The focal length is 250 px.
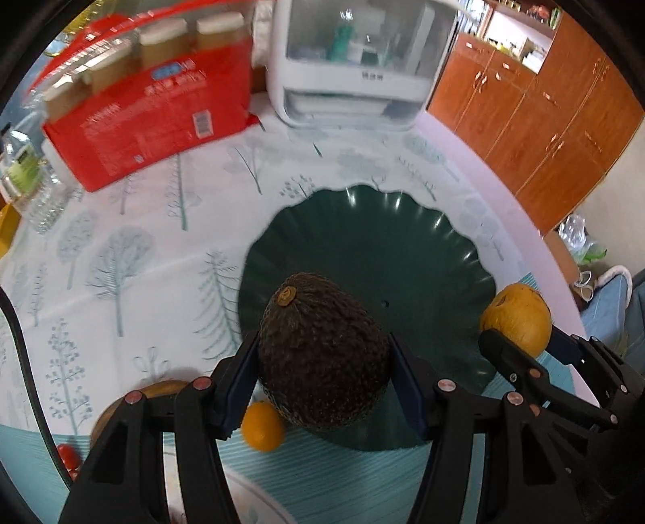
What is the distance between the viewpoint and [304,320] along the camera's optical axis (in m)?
0.09

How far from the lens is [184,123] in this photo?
0.24 metres

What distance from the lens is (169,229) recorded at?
22.2 cm

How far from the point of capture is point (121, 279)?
7.47 inches

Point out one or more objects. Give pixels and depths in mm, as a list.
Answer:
- red carton (153, 109): 193 mm
- small orange fruit (263, 427): 134 mm
- tree-patterned tablecloth (121, 262): 198 mm
- dark green scalloped plate (363, 250): 228 mm
- brownish fruit (322, 356): 81 mm
- white appliance (355, 69): 235 mm

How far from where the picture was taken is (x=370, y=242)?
23.3 centimetres

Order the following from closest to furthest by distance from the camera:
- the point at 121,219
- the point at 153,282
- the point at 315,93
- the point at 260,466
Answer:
the point at 260,466 → the point at 153,282 → the point at 121,219 → the point at 315,93

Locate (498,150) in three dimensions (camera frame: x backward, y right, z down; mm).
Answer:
(-1225, 1220, -839)

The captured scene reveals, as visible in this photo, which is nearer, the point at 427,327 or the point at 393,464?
the point at 393,464

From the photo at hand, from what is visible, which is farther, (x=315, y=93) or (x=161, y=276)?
(x=315, y=93)

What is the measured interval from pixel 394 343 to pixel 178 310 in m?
0.18

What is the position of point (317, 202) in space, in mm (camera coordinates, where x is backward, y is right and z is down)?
(-228, -3, -66)

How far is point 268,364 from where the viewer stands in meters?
0.09

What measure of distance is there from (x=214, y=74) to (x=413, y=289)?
0.32 m

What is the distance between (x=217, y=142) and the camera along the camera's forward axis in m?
0.29

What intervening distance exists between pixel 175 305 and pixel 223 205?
117 millimetres

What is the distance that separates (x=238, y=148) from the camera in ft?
0.96

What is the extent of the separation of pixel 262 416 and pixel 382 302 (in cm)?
13.3
